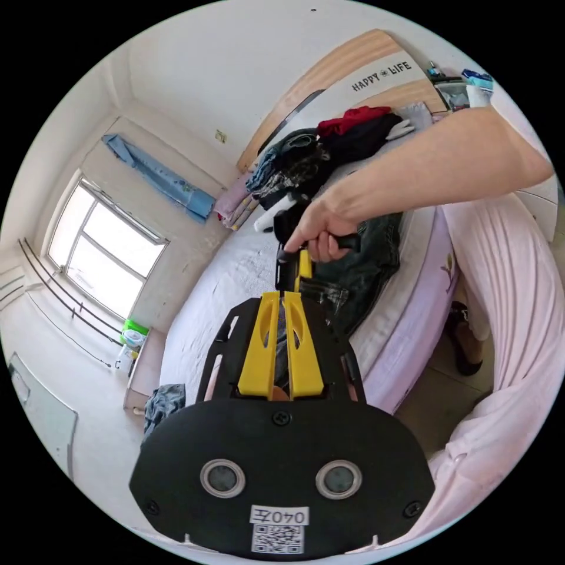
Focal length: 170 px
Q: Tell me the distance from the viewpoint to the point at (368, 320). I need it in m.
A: 0.281 m
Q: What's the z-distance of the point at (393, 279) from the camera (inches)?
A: 11.1 in
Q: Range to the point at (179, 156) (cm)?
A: 164.5 cm
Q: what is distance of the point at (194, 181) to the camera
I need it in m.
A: 1.904 m
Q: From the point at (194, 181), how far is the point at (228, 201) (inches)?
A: 29.9 in
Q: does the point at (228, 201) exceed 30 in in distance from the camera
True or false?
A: True
